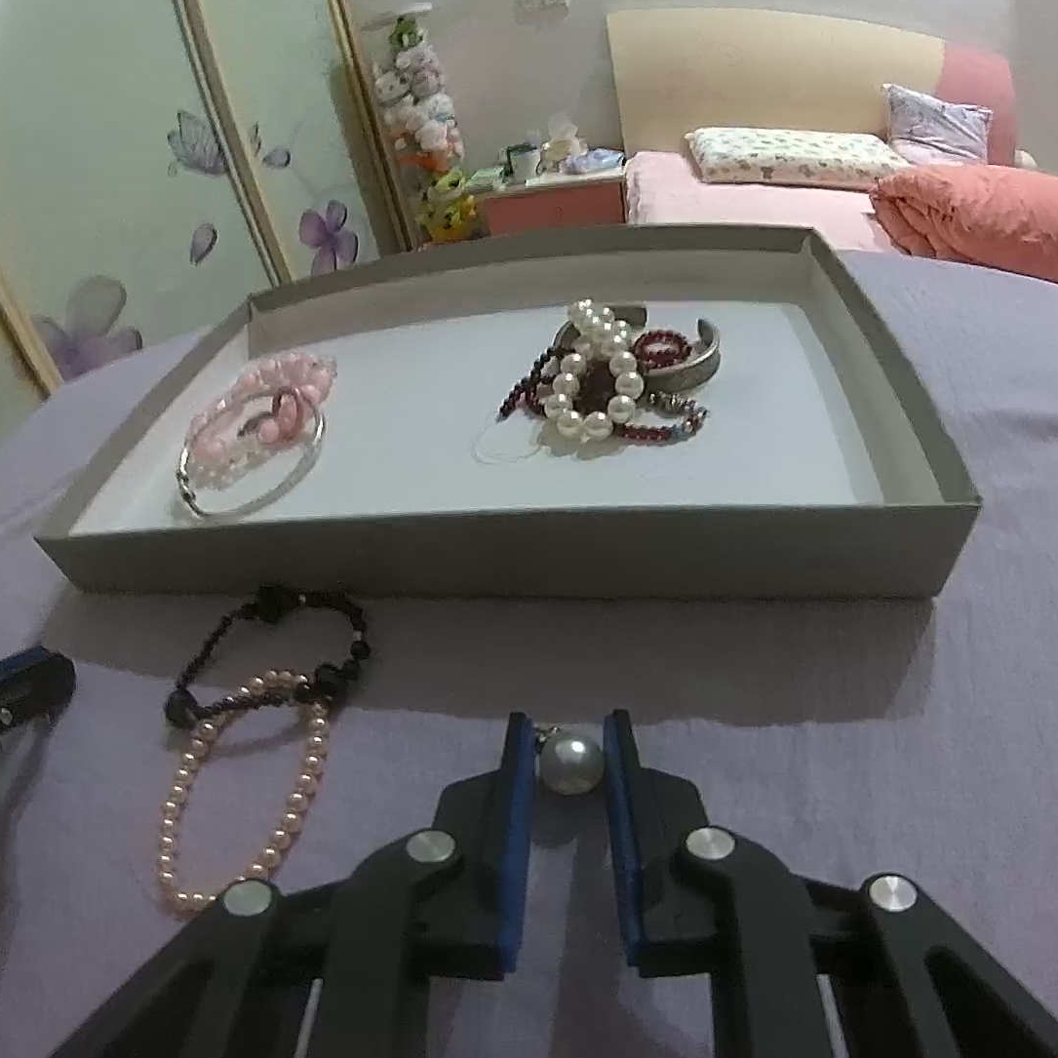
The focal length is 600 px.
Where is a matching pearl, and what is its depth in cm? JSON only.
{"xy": [571, 761], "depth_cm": 11.5}
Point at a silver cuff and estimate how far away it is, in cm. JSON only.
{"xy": [693, 365], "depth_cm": 20.4}
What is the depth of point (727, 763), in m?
0.123
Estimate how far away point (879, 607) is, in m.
0.141
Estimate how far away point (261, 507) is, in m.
0.205
